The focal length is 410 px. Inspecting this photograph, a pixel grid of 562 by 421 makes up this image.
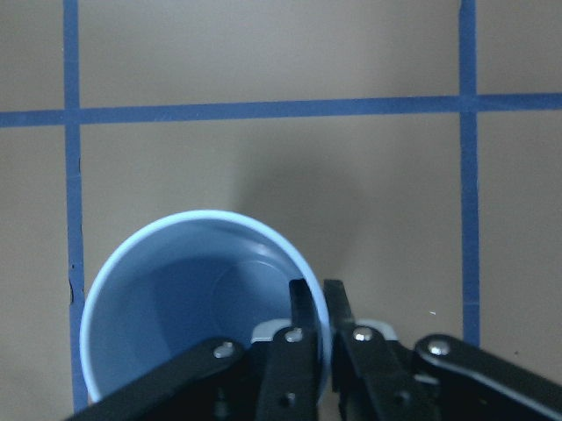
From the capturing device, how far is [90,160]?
0.251 meters

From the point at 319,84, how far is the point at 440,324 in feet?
0.518

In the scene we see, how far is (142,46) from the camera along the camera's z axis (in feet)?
0.810

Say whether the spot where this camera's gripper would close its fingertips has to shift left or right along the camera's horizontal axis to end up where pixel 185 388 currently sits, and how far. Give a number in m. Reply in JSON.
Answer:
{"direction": "left", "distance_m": 0.036}

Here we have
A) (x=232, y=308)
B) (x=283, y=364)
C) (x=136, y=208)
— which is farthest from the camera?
(x=136, y=208)

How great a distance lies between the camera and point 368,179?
0.240m

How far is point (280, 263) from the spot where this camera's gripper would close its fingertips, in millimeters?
70

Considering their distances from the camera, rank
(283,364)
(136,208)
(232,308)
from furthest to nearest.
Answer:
(136,208)
(232,308)
(283,364)

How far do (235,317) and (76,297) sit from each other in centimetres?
10.5

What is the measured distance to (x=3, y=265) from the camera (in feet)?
0.844

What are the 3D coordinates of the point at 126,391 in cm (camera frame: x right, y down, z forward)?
(-3.6, 4.1, 9.2)

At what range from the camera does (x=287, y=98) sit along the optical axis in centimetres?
24.2

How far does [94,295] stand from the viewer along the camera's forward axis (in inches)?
6.12

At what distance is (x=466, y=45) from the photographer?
0.769 feet

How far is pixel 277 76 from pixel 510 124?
0.137 m

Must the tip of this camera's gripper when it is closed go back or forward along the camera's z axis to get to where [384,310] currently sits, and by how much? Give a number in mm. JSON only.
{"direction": "forward", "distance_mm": 83}

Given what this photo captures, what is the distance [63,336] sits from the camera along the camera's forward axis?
10.08 inches

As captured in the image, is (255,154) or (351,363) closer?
(351,363)

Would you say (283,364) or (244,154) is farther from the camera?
(244,154)

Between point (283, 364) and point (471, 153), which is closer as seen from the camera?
point (283, 364)

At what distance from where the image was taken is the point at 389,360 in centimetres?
10.1

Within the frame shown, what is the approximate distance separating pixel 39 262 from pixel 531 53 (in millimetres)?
319

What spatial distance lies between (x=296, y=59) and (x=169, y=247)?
0.136 m

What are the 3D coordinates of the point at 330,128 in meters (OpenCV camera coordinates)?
(0.025, -0.047, 0.241)

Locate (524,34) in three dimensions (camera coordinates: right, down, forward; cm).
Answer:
(13.4, -9.9, 23.2)

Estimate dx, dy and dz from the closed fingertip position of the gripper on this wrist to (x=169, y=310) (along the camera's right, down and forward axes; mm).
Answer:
(-66, 8, 30)

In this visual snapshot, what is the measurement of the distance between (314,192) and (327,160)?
20 millimetres
